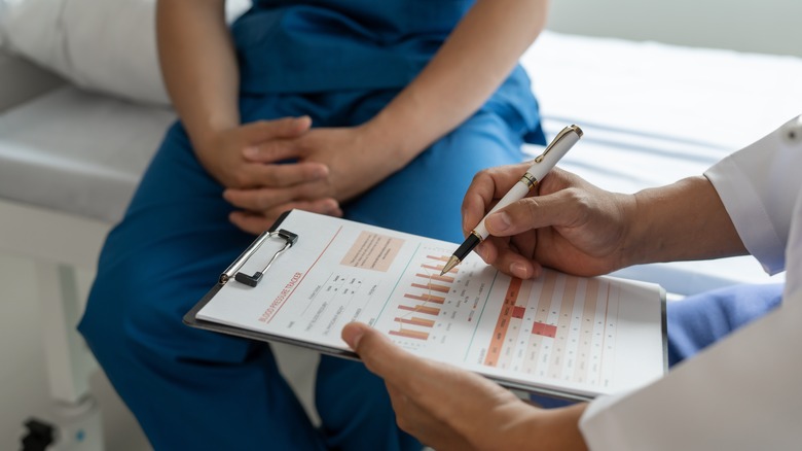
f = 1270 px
In the real world, the longest dimension of the gold pen clip at (558, 139) is about 37 mm.
The depth at the clipboard at (426, 317) is 789 mm.
The physical length of the clipboard at (426, 317) comes to roughly 280 mm.
